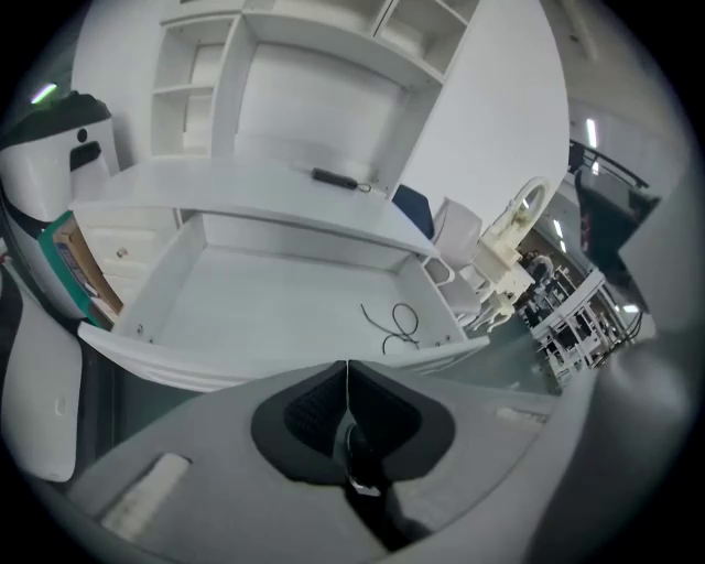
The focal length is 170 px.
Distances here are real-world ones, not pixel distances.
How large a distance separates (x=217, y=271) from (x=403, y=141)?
800 millimetres

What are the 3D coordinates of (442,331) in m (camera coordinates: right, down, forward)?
(0.213, 0.117, 0.346)

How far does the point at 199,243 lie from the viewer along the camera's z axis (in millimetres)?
286

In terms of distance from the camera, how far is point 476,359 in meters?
1.433

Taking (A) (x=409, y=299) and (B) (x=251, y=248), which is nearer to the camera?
(B) (x=251, y=248)

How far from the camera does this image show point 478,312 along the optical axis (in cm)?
103.1

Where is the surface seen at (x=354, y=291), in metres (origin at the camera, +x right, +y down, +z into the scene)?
(0.010, 0.026, 0.397)

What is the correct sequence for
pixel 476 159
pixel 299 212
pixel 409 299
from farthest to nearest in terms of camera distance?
1. pixel 476 159
2. pixel 409 299
3. pixel 299 212

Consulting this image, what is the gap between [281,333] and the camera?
0.871 feet

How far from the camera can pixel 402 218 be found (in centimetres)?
51.9

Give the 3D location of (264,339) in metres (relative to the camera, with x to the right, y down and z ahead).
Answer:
(-0.140, 0.098, 0.247)

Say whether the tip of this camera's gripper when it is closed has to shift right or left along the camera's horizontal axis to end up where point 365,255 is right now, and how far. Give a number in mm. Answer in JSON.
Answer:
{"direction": "right", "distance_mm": 33}

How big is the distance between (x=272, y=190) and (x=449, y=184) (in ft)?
3.437

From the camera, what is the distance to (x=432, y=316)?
375 millimetres

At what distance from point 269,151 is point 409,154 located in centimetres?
59.9

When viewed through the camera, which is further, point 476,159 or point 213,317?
point 476,159

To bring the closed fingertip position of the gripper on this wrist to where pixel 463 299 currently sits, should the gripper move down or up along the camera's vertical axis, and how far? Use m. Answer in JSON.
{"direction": "down", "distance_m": 0.073}

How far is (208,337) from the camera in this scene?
0.685 feet

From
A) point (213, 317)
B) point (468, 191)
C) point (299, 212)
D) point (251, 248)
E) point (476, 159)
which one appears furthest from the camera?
point (468, 191)

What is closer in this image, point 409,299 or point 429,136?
point 409,299

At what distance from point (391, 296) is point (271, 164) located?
0.614m

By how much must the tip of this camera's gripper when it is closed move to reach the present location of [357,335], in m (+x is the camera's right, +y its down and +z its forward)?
(0.007, 0.055, 0.208)

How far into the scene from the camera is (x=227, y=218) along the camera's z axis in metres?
0.283

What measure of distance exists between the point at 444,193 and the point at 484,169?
0.354 m

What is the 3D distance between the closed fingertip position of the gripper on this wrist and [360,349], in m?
0.206

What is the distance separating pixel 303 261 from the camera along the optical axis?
40.2 cm

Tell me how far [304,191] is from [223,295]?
317mm
